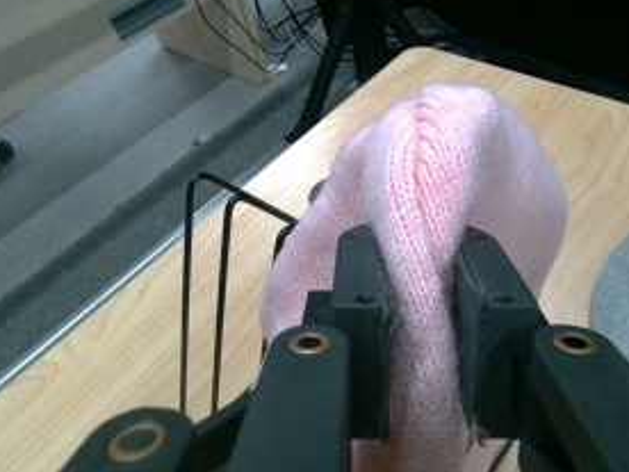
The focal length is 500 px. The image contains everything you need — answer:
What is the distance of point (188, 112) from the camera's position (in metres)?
1.635

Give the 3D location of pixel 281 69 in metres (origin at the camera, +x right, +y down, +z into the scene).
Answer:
(-0.108, -0.567, 1.705)

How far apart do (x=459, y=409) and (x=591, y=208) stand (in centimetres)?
36.6

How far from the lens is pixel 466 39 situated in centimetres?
149.9

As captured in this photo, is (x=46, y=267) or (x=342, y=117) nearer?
(x=342, y=117)

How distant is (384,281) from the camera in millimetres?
88

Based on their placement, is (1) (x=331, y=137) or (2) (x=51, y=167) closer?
(1) (x=331, y=137)

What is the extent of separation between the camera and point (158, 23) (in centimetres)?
135.9

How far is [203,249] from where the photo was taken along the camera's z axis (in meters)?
0.440

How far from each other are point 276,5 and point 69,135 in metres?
0.935

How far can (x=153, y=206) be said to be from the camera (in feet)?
4.532

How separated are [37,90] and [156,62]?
73.6cm

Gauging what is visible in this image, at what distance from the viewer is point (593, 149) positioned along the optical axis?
0.425 m

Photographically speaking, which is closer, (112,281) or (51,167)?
(112,281)

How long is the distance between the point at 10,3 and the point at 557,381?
1338mm

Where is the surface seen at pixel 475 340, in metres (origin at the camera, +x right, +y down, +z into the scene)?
(0.026, 0.017, 0.079)

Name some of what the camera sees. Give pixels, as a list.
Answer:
- rack wires (224, 283)

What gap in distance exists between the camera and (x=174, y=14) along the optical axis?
1376mm
